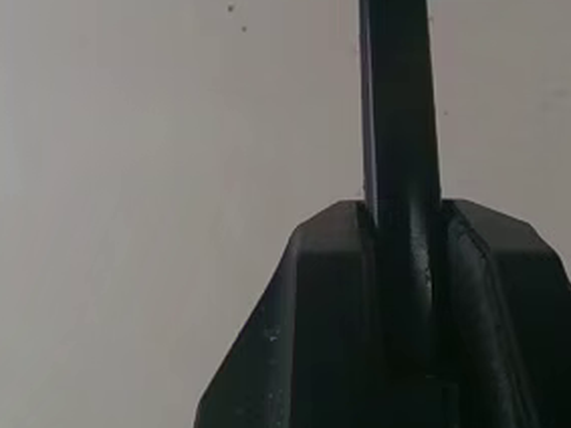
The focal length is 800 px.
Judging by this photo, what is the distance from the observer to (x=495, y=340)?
0.070m

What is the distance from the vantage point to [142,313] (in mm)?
164

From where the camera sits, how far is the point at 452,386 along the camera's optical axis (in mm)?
81

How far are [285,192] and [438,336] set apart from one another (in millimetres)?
84

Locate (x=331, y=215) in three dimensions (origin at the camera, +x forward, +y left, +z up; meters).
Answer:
(0.088, -0.005, 0.000)

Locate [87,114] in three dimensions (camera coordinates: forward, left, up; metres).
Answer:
(0.191, 0.047, 0.024)

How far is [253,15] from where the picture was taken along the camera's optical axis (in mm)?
190

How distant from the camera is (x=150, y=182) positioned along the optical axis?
0.178 meters

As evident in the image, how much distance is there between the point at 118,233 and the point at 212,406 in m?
0.112

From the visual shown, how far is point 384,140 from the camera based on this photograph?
0.094 meters

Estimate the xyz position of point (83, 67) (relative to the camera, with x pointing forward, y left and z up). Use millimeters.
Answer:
(198, 50, 36)

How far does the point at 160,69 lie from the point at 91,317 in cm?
6.2

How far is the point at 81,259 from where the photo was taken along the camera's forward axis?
0.571ft

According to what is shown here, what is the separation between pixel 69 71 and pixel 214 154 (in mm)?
50

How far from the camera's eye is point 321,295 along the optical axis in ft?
0.234

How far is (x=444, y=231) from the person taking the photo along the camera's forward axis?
0.089m

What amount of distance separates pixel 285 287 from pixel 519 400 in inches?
0.89
